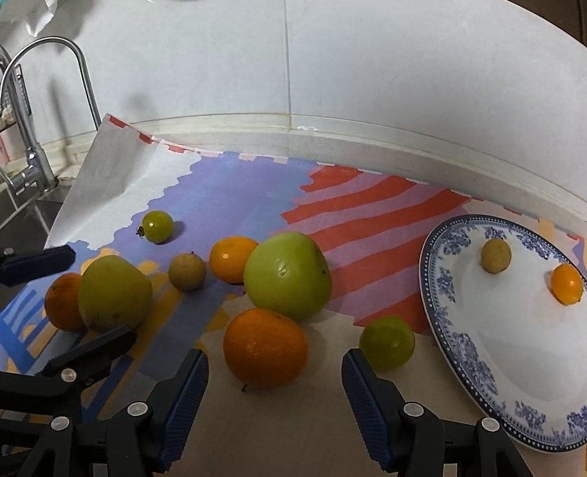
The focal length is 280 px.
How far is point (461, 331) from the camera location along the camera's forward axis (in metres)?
0.14

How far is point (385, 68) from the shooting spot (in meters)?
0.24

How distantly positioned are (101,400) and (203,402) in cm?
6.4

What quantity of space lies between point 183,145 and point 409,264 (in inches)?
12.57

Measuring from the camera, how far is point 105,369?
0.321 feet

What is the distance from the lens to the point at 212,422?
0.367ft

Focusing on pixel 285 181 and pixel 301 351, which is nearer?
pixel 301 351

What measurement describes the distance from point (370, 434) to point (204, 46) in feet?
1.25

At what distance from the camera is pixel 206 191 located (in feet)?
0.94

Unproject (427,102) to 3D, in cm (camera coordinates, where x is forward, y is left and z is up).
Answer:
(24.3, -13.7, 14.3)

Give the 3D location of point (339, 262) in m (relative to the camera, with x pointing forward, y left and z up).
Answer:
(0.201, -0.033, -0.017)

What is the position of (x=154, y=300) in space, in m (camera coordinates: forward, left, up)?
(0.173, 0.095, -0.040)

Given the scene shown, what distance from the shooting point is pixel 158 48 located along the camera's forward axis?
28.4cm

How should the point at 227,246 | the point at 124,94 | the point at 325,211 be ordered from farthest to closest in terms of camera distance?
the point at 124,94 → the point at 325,211 → the point at 227,246

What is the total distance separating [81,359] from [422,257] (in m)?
0.21

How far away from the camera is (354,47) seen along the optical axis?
9.22 inches

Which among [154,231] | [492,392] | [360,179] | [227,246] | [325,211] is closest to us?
[492,392]

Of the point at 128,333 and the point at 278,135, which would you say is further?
the point at 278,135

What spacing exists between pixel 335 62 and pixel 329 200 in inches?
5.85

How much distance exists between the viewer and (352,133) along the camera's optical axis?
293mm

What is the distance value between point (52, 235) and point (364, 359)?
1.222ft

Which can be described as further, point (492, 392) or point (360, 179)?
point (360, 179)

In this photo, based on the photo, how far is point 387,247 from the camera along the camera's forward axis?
0.699 ft
